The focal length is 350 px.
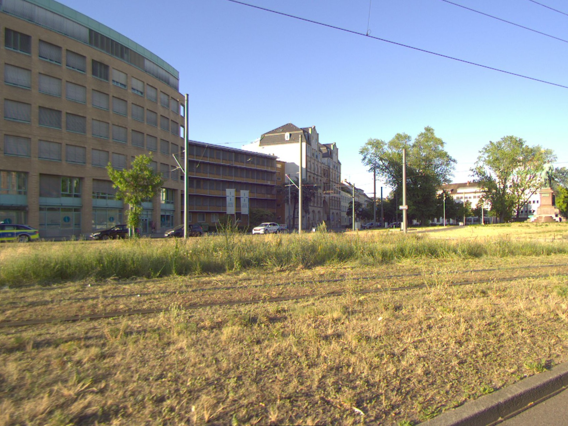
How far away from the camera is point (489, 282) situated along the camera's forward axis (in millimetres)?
6921

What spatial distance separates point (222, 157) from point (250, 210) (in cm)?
1468

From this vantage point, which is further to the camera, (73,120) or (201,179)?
(201,179)

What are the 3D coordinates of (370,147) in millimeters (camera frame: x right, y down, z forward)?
(18574, -13440, 74430)

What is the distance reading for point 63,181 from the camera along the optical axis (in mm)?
45988

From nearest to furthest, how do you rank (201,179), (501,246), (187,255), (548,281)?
(548,281) → (187,255) → (501,246) → (201,179)

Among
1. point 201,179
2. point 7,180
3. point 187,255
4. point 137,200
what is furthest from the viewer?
point 201,179

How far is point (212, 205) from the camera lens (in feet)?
232

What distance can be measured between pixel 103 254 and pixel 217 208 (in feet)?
206

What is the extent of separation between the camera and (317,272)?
8.95 m

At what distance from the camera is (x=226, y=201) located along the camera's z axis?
193ft

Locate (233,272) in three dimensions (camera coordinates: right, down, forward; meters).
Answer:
(-1.32, 1.51, 9.24)

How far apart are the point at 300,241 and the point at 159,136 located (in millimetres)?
48238

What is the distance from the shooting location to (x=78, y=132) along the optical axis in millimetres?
42528

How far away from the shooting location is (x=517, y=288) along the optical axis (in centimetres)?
666

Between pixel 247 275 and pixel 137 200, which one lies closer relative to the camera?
pixel 247 275

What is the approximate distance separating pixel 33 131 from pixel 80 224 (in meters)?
10.9

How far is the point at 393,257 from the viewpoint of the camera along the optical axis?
11597mm

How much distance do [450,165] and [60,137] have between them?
72.3 metres

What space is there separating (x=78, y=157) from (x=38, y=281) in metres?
40.4

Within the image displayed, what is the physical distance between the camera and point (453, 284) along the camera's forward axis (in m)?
7.46

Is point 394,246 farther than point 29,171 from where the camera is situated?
No

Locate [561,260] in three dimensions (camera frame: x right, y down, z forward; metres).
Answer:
(9.67, 1.57, 11.80)
